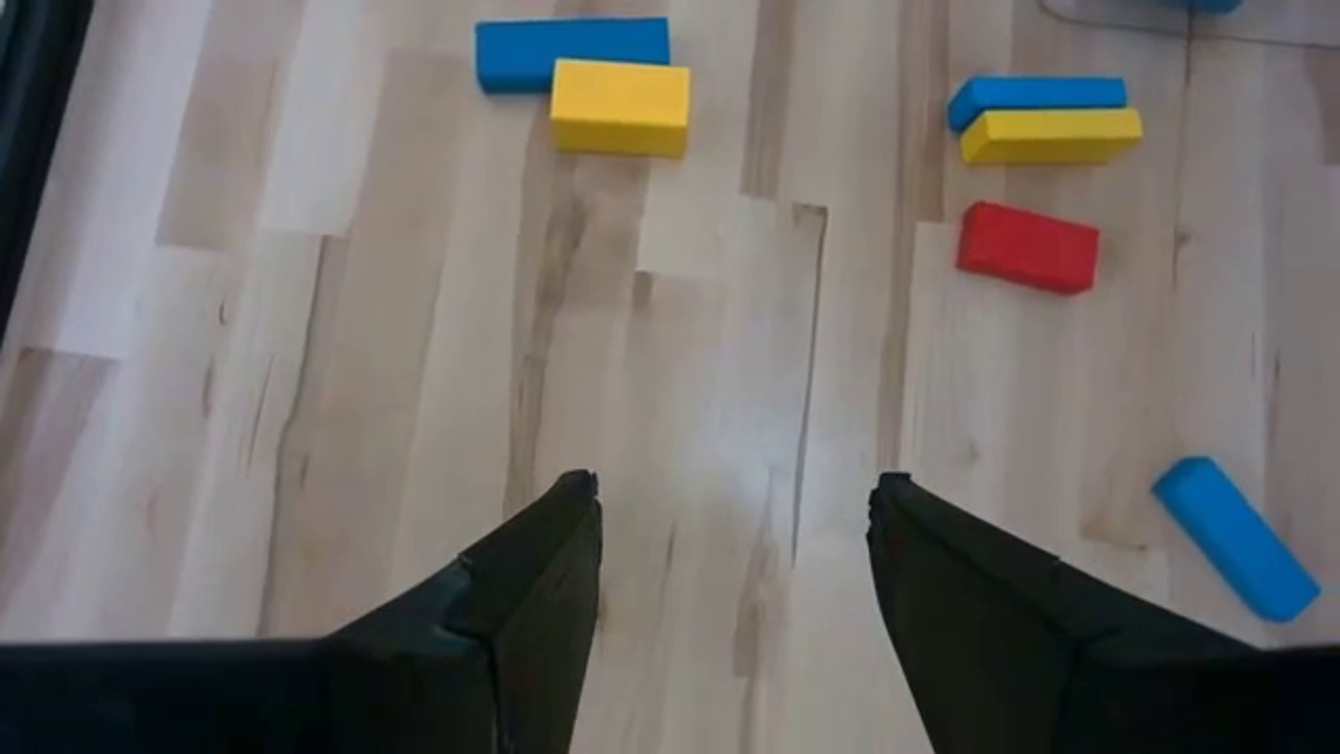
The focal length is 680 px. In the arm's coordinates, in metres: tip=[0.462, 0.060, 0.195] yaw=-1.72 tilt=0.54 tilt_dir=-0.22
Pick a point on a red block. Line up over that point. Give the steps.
Red block: at (1035, 250)
Spot straight below the gripper: (681, 510)
Error right in the picture ≈ 0.165 m
Error up in the picture ≈ 0.119 m
Picture right, in the arm's axes = (cos(yaw), sin(yaw)) = (cos(-1.72), sin(-1.72)) = (-0.149, -0.989)
Picture up, in the arm's axes = (-sin(yaw), cos(yaw)) = (0.989, -0.149)
Move = error right * picture right + error up * picture up = 0.165 * (-0.149, -0.989) + 0.119 * (0.989, -0.149) = (0.093, -0.181) m
New position = tip + move = (0.462, 0.060) + (0.093, -0.181) = (0.555, -0.121) m
Distance to move = sqrt(0.093^2 + (-0.181)^2) = 0.203 m
Lined up before the move (within 0.02 m)? 0.203 >= 0.02, so no
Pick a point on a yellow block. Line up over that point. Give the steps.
Yellow block: at (620, 101)
Spot straight below the gripper: (681, 510)
Error right in the picture ≈ -0.028 m
Error up in the picture ≈ 0.177 m
Picture right, in the arm's axes = (cos(yaw), sin(yaw)) = (cos(-1.72), sin(-1.72)) = (-0.149, -0.989)
Picture up, in the arm's axes = (-sin(yaw), cos(yaw)) = (0.989, -0.149)
Move = error right * picture right + error up * picture up = -0.028 * (-0.149, -0.989) + 0.177 * (0.989, -0.149) = (0.179, 0.001) m
New position = tip + move = (0.462, 0.060) + (0.179, 0.001) = (0.641, 0.061) m
Distance to move = sqrt(0.179^2 + 0.001^2) = 0.179 m
Lined up before the move (within 0.02 m)? 0.179 >= 0.02, so no
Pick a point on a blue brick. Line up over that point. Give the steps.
Blue brick: at (989, 93)
Spot straight below the gripper: (681, 510)
Error right in the picture ≈ 0.143 m
Error up in the picture ≈ 0.190 m
Picture right, in the arm's axes = (cos(yaw), sin(yaw)) = (cos(-1.72), sin(-1.72)) = (-0.149, -0.989)
Picture up, in the arm's axes = (-sin(yaw), cos(yaw)) = (0.989, -0.149)
Move = error right * picture right + error up * picture up = 0.143 * (-0.149, -0.989) + 0.190 * (0.989, -0.149) = (0.167, -0.170) m
New position = tip + move = (0.462, 0.060) + (0.167, -0.170) = (0.629, -0.110) m
Distance to move = sqrt(0.167^2 + (-0.170)^2) = 0.238 m
Lined up before the move (within 0.02 m)? 0.238 >= 0.02, so no
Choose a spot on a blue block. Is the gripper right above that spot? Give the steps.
Blue block: at (1198, 493)
Spot straight below the gripper: (681, 510)
Error right in the picture ≈ 0.234 m
Error up in the picture ≈ 0.007 m
Picture right, in the arm's axes = (cos(yaw), sin(yaw)) = (cos(-1.72), sin(-1.72)) = (-0.149, -0.989)
Picture up, in the arm's axes = (-sin(yaw), cos(yaw)) = (0.989, -0.149)
Move = error right * picture right + error up * picture up = 0.234 * (-0.149, -0.989) + 0.007 * (0.989, -0.149) = (-0.028, -0.232) m
New position = tip + move = (0.462, 0.060) + (-0.028, -0.232) = (0.434, -0.172) m
Distance to move = sqrt((-0.028)^2 + (-0.232)^2) = 0.234 m
Lined up (within 0.02 m)? 0.234 >= 0.02, so no
